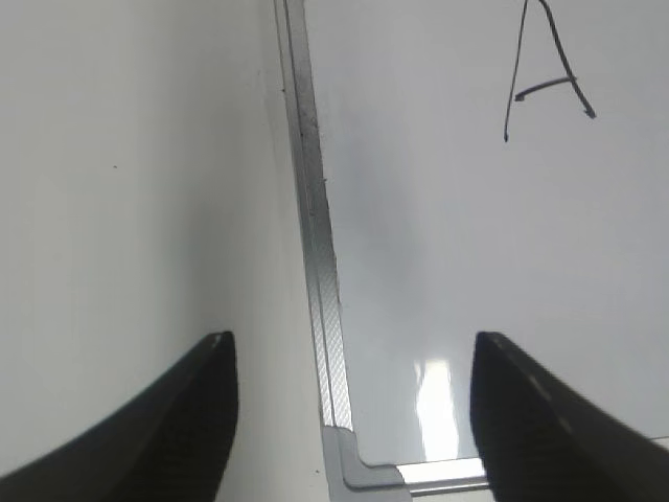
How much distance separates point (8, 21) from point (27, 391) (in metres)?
0.23

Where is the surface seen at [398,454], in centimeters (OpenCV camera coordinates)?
(3.7, 12.6, 29.5)

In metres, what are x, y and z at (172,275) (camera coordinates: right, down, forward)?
(-0.097, 0.025, 0.310)

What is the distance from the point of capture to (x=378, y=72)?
1.031ft

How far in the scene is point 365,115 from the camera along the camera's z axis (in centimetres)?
31.3

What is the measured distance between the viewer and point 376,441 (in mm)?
296

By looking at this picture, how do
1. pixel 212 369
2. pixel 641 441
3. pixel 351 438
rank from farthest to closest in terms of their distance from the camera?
pixel 351 438
pixel 212 369
pixel 641 441

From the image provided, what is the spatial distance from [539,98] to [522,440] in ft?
0.87

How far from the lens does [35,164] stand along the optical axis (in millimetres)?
318

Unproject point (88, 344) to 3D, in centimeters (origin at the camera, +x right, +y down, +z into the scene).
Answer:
(-14.6, 6.6, 30.8)

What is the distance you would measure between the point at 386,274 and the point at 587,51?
7.10 inches

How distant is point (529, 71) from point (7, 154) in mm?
322

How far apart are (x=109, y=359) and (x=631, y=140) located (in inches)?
13.19

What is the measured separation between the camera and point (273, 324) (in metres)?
0.31

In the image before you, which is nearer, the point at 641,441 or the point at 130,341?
the point at 641,441

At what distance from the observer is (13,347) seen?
309mm

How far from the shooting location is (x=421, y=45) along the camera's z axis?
31.5cm

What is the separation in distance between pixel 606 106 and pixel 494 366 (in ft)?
0.87

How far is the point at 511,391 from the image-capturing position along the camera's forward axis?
93 mm

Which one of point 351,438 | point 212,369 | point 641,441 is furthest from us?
point 351,438

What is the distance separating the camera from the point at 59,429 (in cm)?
30.4

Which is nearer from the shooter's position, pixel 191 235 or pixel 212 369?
pixel 212 369
